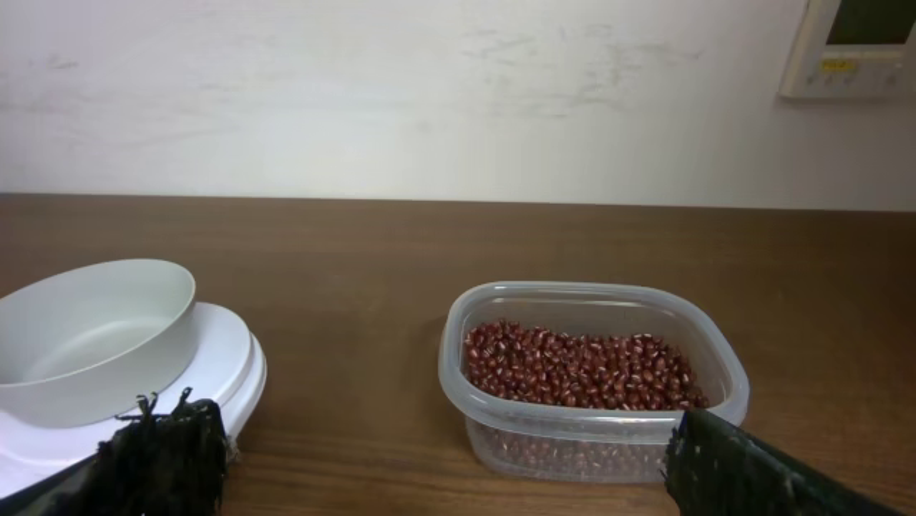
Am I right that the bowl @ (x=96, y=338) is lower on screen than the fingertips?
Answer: no
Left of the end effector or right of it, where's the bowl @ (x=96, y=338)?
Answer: left
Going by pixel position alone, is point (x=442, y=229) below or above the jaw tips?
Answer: above
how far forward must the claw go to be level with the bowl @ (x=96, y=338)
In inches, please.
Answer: approx. 7.5 in
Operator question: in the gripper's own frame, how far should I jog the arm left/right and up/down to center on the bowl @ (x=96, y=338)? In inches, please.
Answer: left 9.7 in, then down 4.4 in
